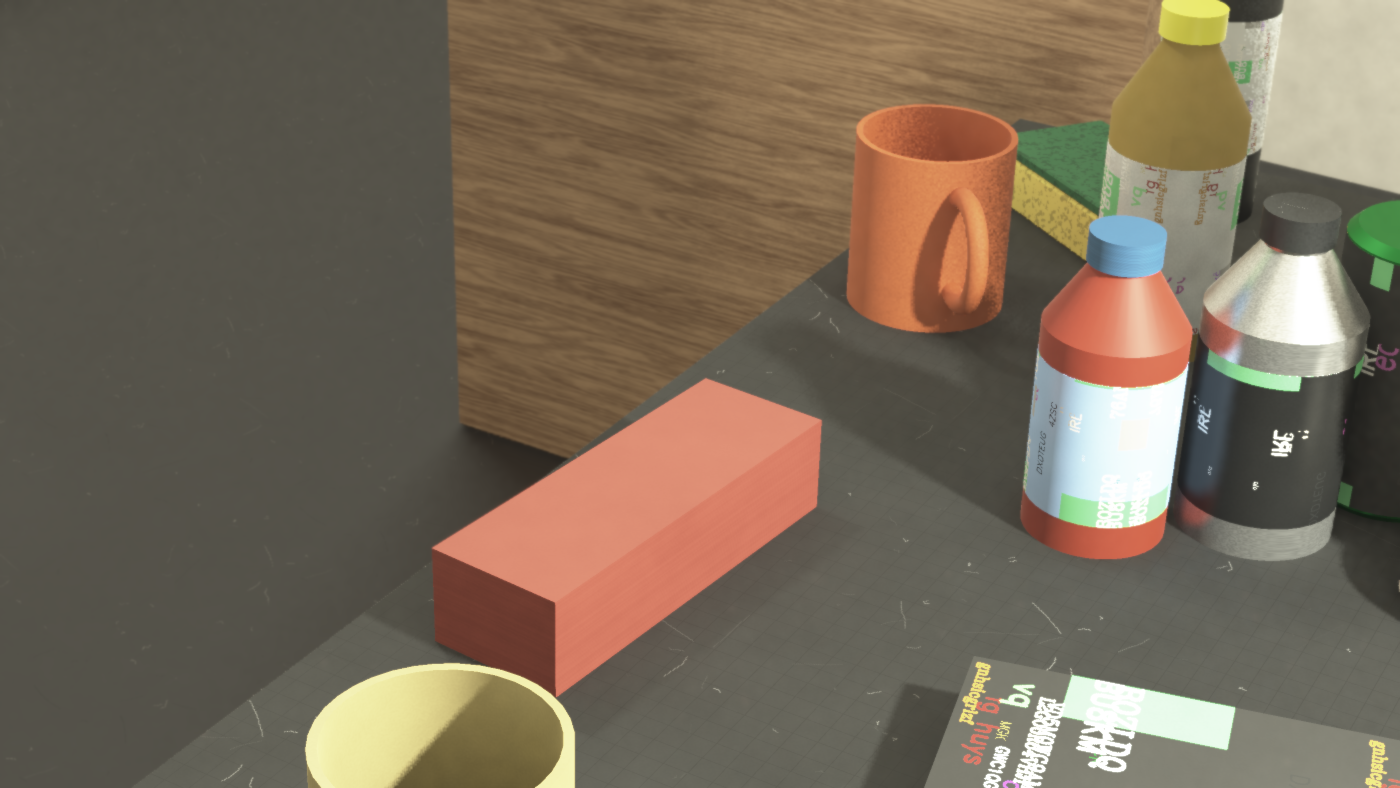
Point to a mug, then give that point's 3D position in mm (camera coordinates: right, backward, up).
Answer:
(930, 217), at (109, -1071, 83)

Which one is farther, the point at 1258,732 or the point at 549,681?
the point at 549,681

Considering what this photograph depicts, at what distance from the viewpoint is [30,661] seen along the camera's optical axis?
2.19m

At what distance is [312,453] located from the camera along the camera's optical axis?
2.56 metres

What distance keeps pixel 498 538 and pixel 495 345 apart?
67.29 inches

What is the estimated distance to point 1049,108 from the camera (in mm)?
2072

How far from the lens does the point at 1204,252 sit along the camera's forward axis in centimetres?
105.0

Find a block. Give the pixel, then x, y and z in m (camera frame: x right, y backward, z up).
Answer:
[624, 534], at (-0.028, -0.850, -0.053)

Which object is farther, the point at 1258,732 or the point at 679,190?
the point at 679,190

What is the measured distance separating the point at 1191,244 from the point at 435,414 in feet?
5.54

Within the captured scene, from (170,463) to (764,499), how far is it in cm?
173.1

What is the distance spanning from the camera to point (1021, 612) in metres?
0.89

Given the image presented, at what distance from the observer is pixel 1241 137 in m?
1.03

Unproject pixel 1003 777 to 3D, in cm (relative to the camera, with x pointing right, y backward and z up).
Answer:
(10.0, -75.1, -12.7)

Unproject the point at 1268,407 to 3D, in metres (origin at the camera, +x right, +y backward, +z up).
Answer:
(0.223, -0.891, -0.005)

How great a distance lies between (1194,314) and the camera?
41.92 inches

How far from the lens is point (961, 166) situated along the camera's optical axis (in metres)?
1.06

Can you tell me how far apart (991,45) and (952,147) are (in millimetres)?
976

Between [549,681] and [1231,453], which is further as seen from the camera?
[1231,453]
